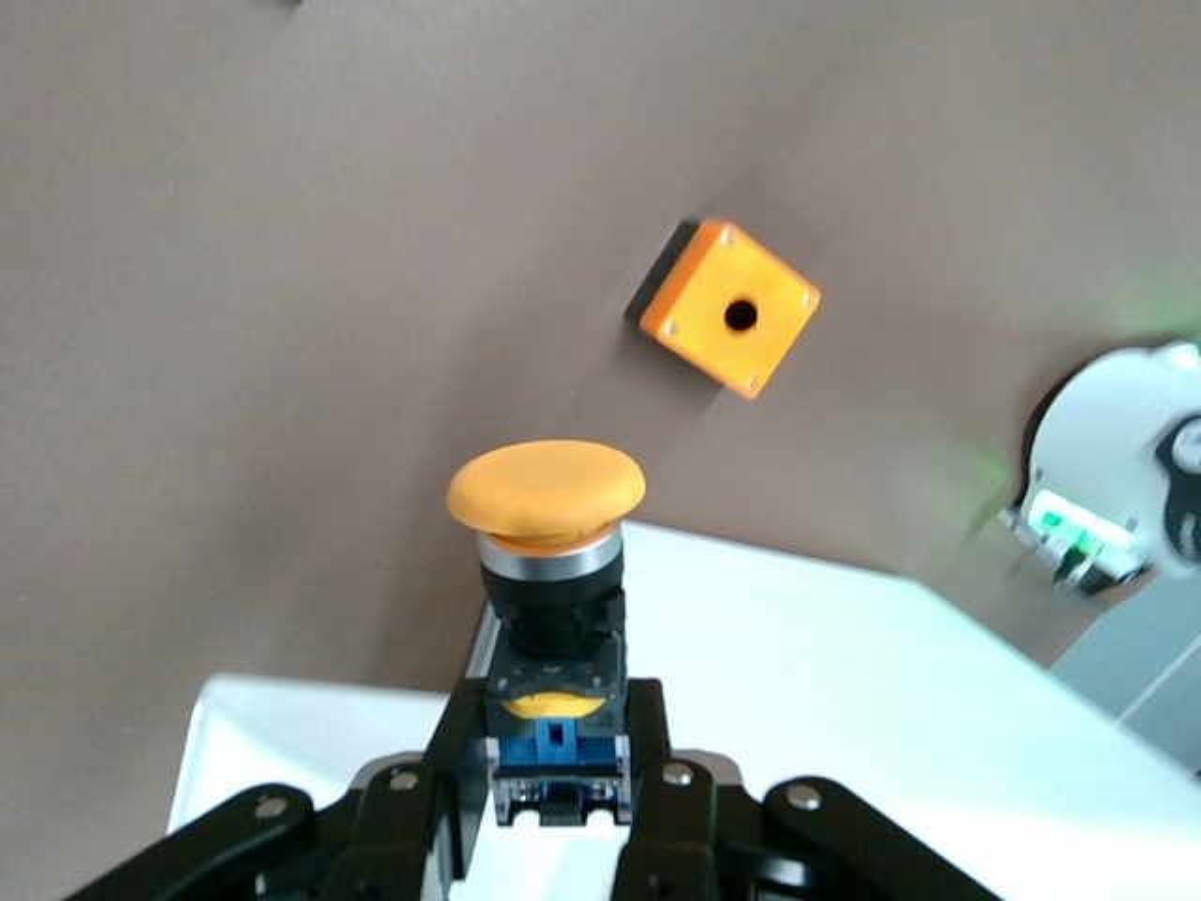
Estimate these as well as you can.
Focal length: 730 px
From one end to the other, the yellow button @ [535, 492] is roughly 3.9 cm.
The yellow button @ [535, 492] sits 14.1 cm from the camera.
